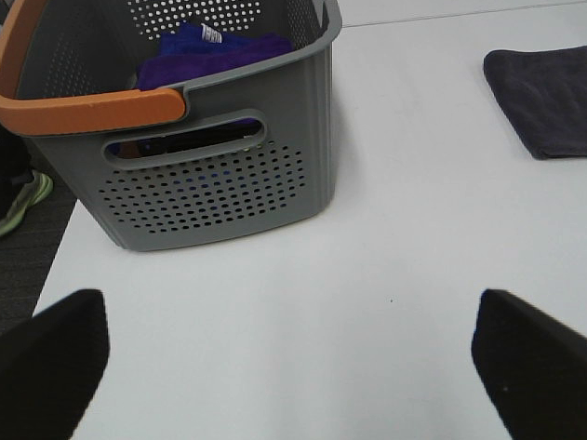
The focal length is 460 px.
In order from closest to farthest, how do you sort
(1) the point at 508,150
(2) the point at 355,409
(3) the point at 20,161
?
(2) the point at 355,409 < (1) the point at 508,150 < (3) the point at 20,161

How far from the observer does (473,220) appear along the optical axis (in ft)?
1.384

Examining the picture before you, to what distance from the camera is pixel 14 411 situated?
8.4 cm

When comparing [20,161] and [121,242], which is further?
[20,161]

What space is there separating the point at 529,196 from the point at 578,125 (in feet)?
0.345

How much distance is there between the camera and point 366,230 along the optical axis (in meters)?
0.428

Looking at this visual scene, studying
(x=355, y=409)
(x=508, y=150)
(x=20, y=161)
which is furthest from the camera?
(x=20, y=161)

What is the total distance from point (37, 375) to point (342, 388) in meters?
0.286

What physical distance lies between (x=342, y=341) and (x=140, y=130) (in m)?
0.220

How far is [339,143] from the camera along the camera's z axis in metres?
0.500

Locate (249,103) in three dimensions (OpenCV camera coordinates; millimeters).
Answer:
(-30, -79, 310)

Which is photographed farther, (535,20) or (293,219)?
(535,20)

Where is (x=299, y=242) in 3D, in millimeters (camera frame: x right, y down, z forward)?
(5, 21, 428)

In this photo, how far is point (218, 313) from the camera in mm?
395

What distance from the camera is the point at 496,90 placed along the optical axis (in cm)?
51.3

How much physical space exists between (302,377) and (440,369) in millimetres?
102

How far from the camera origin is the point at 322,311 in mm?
386

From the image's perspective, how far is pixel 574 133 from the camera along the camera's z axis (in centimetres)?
45.8

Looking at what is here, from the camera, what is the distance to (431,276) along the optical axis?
392 millimetres

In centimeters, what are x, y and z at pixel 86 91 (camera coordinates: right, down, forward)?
(-20.8, -12.9, 46.0)

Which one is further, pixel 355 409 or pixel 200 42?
pixel 200 42

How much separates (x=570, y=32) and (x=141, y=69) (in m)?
0.529

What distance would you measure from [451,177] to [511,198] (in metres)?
0.057
